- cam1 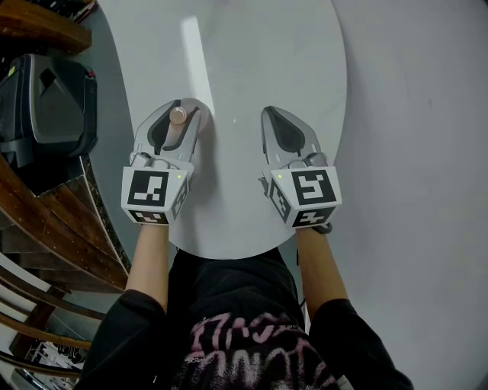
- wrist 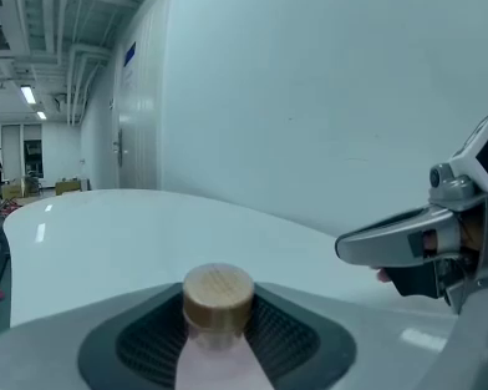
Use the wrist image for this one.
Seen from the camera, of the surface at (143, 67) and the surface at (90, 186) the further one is the surface at (90, 186).
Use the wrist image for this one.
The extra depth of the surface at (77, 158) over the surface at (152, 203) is 243.0 centimetres.
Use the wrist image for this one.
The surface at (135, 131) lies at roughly 109.8 centimetres from the camera.
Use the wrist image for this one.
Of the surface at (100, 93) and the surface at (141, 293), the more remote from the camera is the surface at (100, 93).
